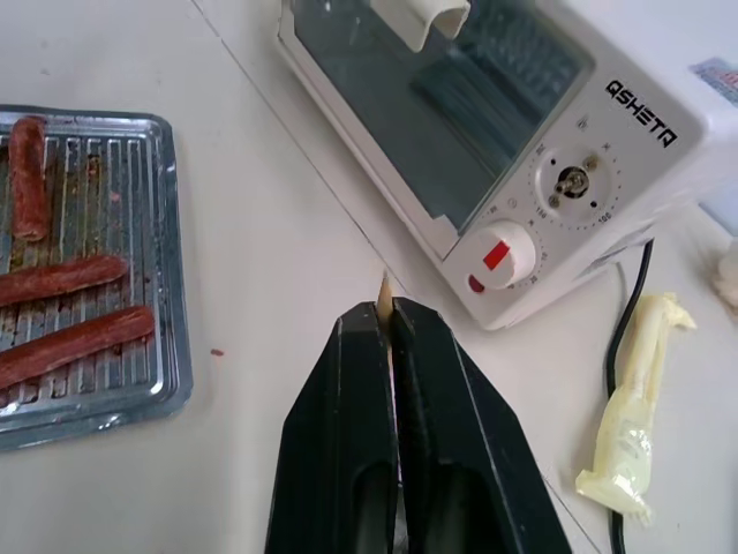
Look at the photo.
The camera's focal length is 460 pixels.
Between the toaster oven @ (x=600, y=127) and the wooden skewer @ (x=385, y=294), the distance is 163 mm.
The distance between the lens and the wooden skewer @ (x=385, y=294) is 92 mm.
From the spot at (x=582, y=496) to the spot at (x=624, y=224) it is 169 mm.
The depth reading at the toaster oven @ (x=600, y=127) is 200 mm.
